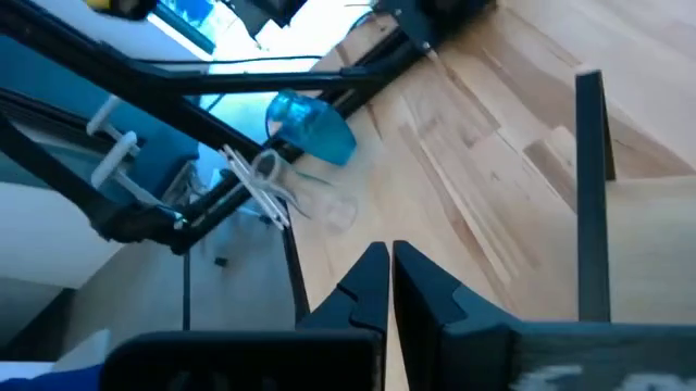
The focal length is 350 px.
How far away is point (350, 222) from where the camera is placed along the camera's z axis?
47.4cm

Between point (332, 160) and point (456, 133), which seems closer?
point (456, 133)

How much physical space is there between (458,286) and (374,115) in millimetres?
472

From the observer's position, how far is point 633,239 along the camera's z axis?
0.251 metres

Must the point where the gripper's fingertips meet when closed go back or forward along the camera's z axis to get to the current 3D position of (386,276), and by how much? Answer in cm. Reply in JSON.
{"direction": "back", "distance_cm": 3.0}

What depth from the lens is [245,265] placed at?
1973mm

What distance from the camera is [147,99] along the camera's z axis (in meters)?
0.450

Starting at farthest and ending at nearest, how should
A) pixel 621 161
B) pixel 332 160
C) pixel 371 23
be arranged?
pixel 371 23, pixel 332 160, pixel 621 161

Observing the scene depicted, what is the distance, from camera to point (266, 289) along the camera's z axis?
1.792 m

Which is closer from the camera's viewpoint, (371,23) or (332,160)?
(332,160)

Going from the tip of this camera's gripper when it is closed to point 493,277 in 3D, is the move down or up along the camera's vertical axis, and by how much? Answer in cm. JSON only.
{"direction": "down", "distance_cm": 6.0}

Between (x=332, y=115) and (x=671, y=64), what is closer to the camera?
(x=671, y=64)

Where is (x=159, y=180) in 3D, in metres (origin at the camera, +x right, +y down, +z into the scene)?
(-0.926, -0.071, 1.667)

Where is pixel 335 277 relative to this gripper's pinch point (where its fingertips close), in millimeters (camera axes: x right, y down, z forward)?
(-35, 86, 345)

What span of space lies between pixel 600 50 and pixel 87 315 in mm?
3840

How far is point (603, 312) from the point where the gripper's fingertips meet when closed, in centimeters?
9.6

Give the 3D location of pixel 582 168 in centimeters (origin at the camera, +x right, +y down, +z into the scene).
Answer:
(10.5, -1.2, 16.3)

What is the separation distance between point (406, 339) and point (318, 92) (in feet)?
1.794

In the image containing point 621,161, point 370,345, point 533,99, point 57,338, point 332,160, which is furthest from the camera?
point 57,338

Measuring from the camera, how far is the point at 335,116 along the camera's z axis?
0.477m

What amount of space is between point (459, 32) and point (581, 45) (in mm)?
162

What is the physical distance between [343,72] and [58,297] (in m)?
4.103

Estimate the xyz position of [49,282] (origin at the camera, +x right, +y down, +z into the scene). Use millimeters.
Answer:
(-2716, 776, 3115)

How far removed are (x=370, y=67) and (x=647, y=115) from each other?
33.9cm

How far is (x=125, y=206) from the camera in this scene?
601 millimetres

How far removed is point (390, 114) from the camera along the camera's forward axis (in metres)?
0.506

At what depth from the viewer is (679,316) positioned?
0.729 ft
